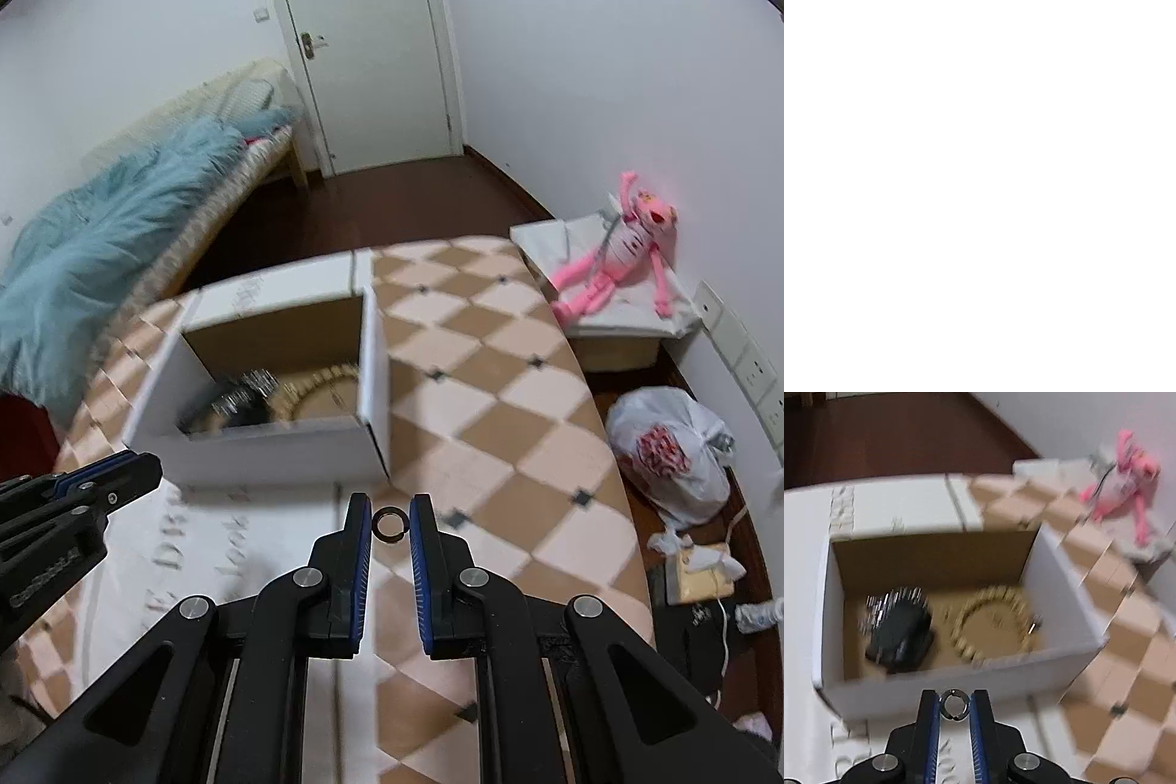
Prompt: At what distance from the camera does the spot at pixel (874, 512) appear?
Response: 35.9 centimetres

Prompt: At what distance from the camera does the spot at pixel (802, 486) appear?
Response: 112.4 centimetres

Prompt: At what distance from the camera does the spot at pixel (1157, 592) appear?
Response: 87.4 centimetres

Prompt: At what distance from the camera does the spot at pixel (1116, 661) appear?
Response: 27.9 centimetres

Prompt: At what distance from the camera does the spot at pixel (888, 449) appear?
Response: 139.2 centimetres

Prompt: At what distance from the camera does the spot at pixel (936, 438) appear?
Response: 152.6 centimetres

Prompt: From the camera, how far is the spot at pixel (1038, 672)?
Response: 20.7 centimetres

